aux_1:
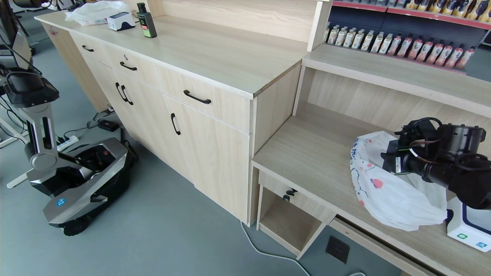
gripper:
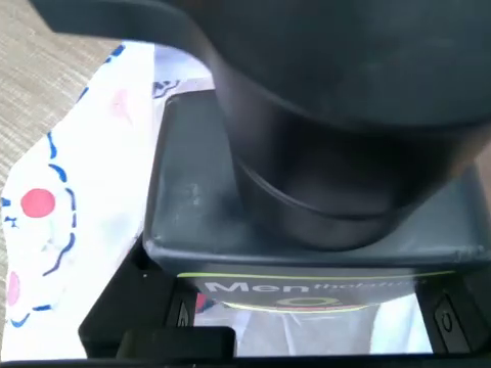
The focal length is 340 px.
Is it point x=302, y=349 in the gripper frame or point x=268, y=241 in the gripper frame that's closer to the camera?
Point x=268, y=241 in the gripper frame.
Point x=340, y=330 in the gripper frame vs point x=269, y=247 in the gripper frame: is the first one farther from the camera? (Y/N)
Y.
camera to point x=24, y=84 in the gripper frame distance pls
21cm.
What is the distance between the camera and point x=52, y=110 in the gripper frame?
21cm.
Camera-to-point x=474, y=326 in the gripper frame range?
7cm.
